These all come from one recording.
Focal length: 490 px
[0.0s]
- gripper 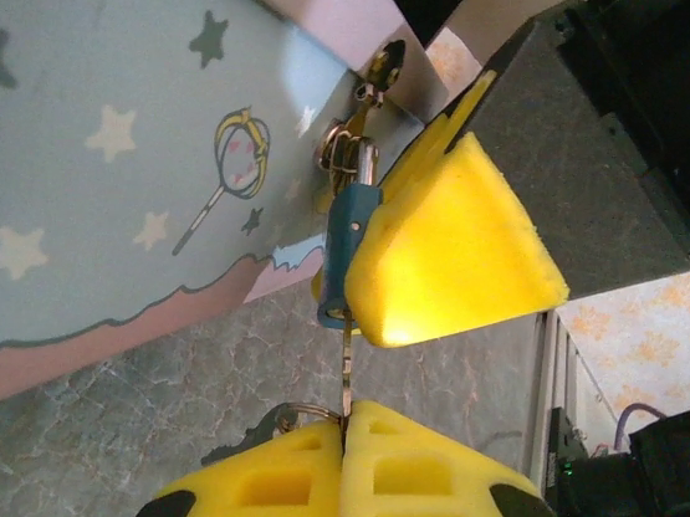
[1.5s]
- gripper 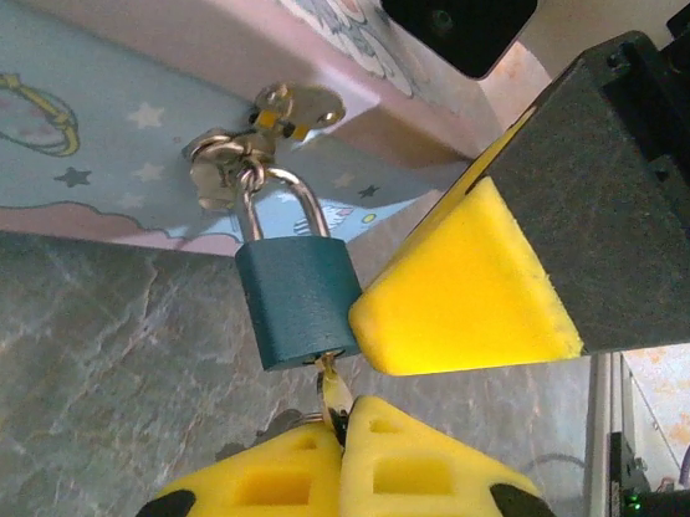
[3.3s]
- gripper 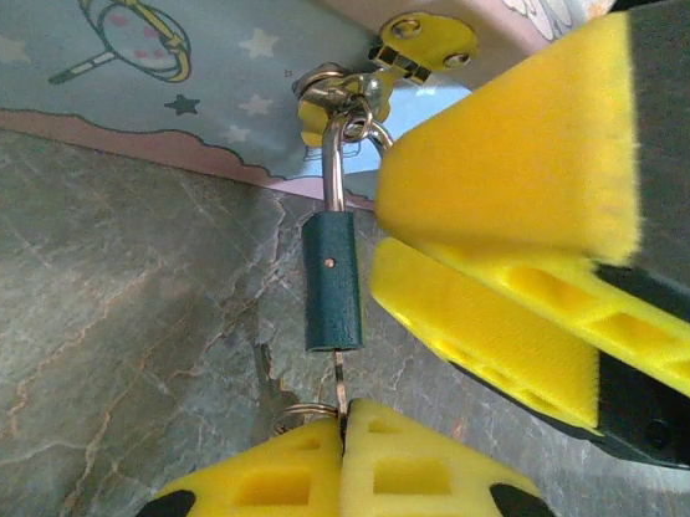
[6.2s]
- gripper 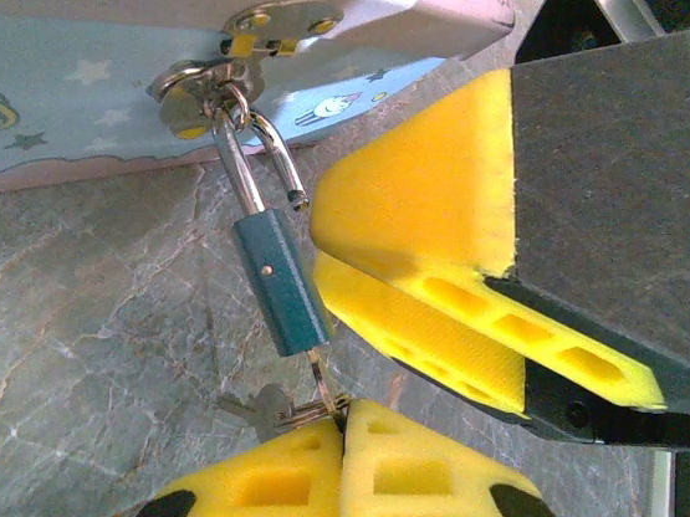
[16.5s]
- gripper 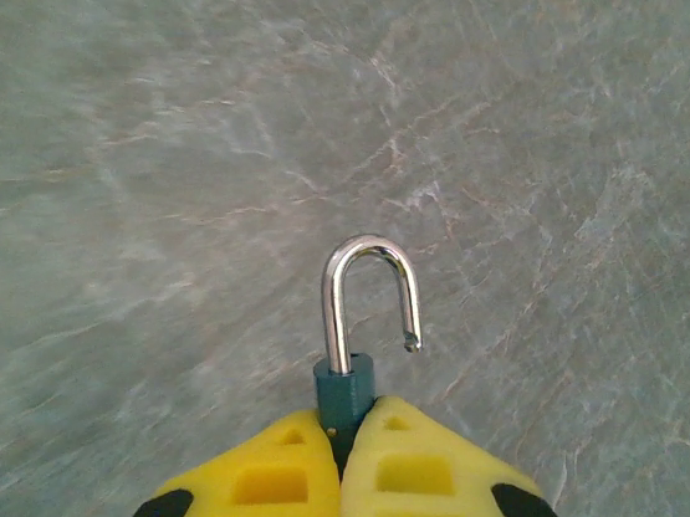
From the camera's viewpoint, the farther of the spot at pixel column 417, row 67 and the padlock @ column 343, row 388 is the spot at pixel column 417, row 67.
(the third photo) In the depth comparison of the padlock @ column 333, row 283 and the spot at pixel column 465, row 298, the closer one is the padlock @ column 333, row 283.
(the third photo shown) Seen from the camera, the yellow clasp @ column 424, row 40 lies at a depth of 3.3in.
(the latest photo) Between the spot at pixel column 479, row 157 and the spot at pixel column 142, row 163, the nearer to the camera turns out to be the spot at pixel column 142, row 163.
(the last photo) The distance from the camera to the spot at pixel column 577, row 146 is 12.6in.
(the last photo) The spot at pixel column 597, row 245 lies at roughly 12.5in from the camera.
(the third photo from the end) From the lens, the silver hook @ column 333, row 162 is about 3.8in away.
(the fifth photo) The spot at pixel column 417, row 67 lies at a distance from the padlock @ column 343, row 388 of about 8.9in.
